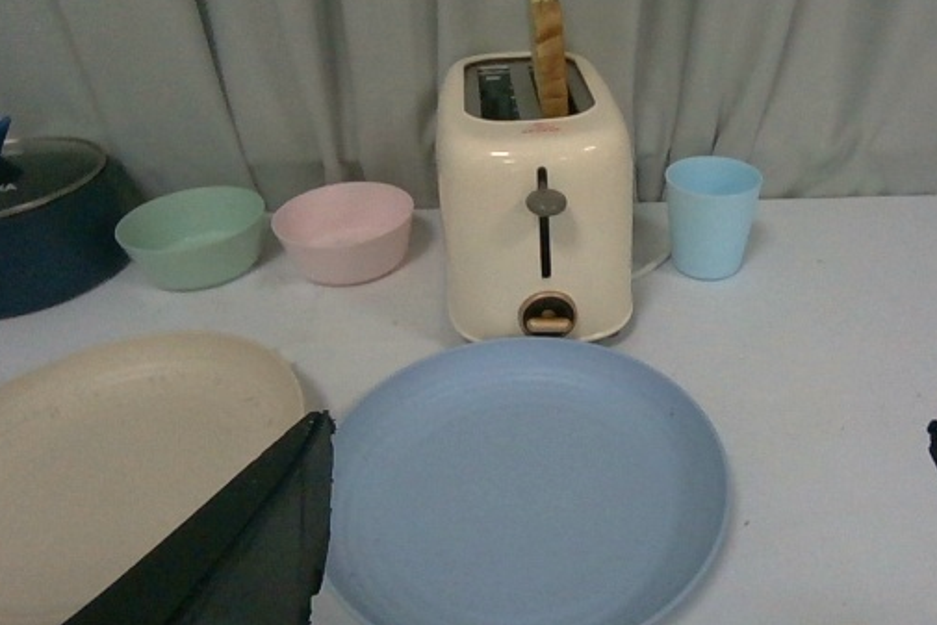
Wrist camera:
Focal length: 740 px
Input: Is the blue plate at [527, 497] located at the right of the gripper, in this picture? Return JSON.
Output: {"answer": false}
Input: Tell me how much farther the gripper must advance to line up with the blue plate at [527, 497]. I need it in cm. Return JSON.
Output: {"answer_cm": 21.2}
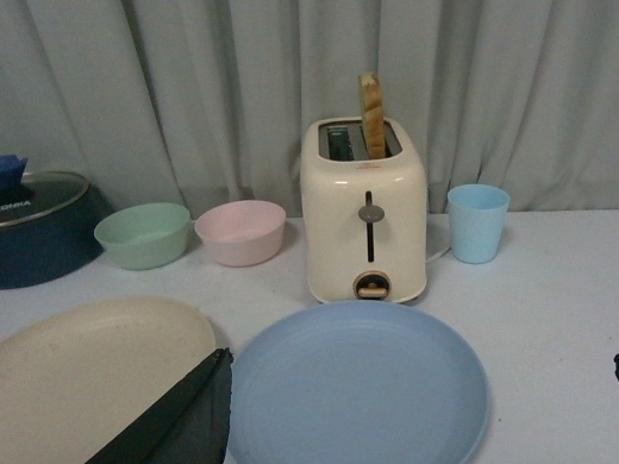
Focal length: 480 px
Input: Is the beige plate at [82, 382] located at the right of the gripper, in this picture? Return JSON.
Output: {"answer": false}
Input: Tell me how much farther the gripper must advance to line up with the blue plate at [356, 400]. I need it in cm. Return JSON.
Output: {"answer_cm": 21.5}
